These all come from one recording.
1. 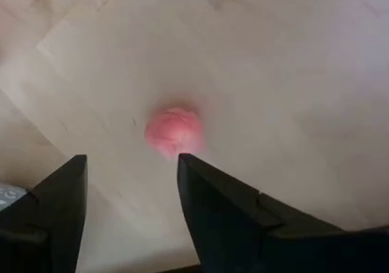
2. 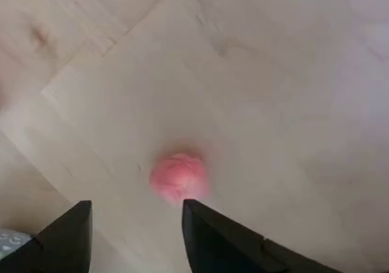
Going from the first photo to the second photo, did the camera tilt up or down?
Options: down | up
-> up
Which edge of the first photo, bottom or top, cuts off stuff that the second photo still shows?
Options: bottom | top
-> top
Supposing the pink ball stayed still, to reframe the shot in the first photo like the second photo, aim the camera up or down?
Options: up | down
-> up
